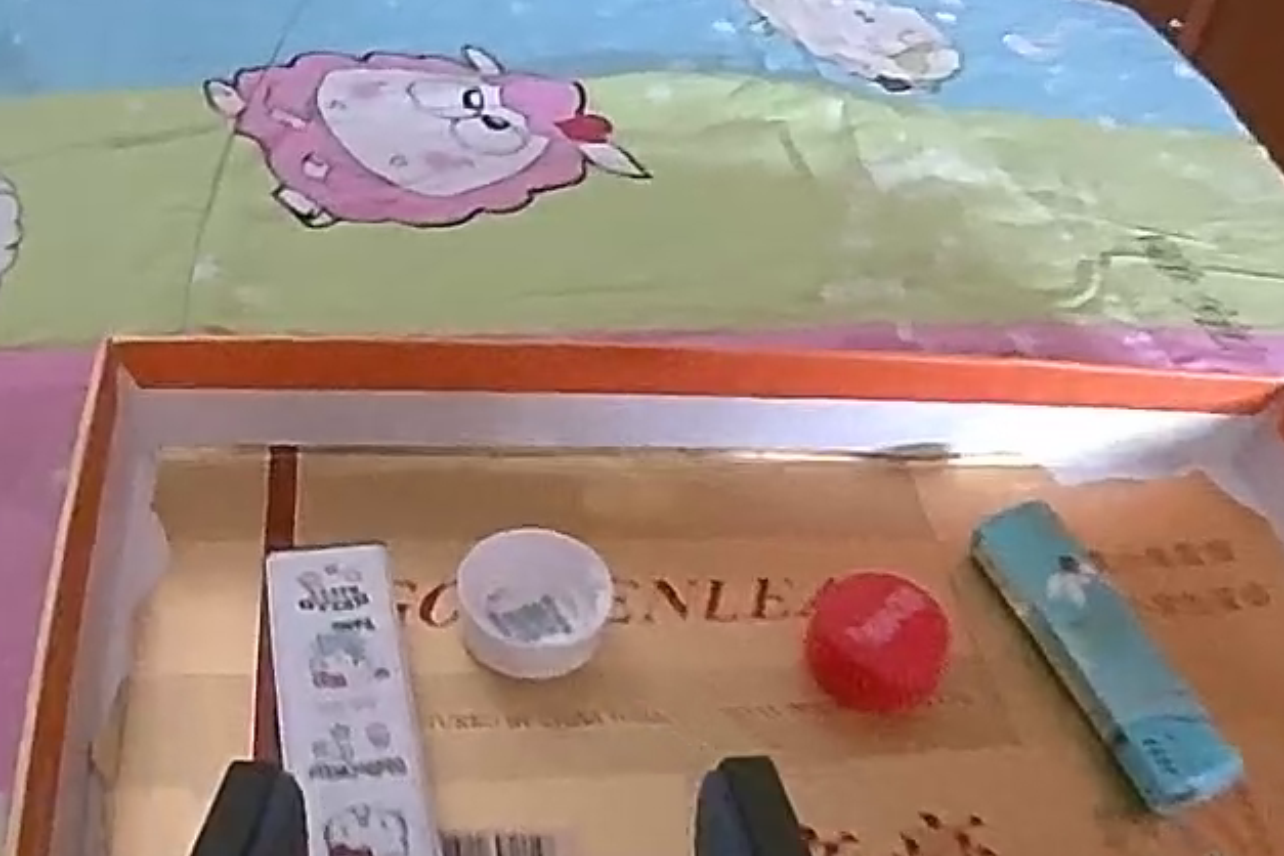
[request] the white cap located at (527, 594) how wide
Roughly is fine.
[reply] Approximately 30 millimetres.
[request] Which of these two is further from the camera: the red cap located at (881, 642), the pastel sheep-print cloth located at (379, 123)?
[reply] The pastel sheep-print cloth.
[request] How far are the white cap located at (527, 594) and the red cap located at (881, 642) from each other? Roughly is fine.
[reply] Approximately 71 millimetres.
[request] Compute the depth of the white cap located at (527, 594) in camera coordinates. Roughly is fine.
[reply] Approximately 247 millimetres.
